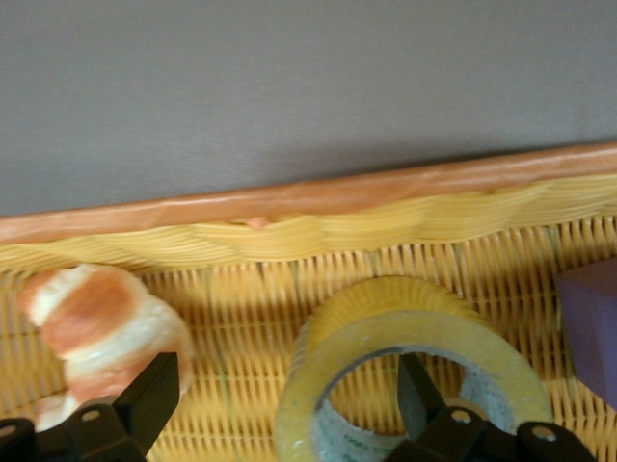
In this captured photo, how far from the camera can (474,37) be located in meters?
0.178

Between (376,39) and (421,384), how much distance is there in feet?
0.512

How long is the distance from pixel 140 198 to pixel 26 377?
107 millimetres

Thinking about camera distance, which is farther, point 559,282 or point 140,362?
point 559,282

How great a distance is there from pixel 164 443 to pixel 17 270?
0.123 meters

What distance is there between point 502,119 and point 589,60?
0.047m

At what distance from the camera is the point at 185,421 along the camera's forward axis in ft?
0.692

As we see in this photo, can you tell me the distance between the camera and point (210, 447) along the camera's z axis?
0.699ft

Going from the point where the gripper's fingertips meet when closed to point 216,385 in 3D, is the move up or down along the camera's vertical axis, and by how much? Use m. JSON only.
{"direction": "down", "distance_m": 0.022}

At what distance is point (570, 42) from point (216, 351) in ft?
0.772

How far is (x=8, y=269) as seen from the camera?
172mm

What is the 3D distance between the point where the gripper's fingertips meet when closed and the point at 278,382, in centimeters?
4.8

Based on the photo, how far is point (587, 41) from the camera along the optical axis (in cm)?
17.6

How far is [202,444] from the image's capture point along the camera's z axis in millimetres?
214

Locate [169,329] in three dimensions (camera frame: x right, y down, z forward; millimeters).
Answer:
(-66, 44, 172)

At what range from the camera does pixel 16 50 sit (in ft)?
0.627

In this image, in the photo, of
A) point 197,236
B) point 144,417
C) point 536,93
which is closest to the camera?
point 144,417

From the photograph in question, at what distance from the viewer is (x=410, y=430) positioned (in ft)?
0.440

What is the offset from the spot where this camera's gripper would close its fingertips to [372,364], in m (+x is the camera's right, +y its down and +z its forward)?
(0.044, 0.008, 0.039)

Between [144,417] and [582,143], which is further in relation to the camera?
[582,143]

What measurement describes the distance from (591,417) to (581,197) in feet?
0.421

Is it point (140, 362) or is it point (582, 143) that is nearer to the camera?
point (140, 362)

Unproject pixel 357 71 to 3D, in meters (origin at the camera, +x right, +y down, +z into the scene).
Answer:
(0.022, -0.081, 0.183)

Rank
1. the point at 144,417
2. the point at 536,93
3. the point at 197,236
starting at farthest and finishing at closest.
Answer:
the point at 536,93
the point at 197,236
the point at 144,417

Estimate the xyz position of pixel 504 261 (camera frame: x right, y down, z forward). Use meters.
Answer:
(0.098, 0.013, 0.189)

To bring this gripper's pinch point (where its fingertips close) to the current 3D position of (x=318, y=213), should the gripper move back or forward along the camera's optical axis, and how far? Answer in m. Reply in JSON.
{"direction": "back", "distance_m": 0.025}

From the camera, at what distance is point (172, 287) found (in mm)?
200
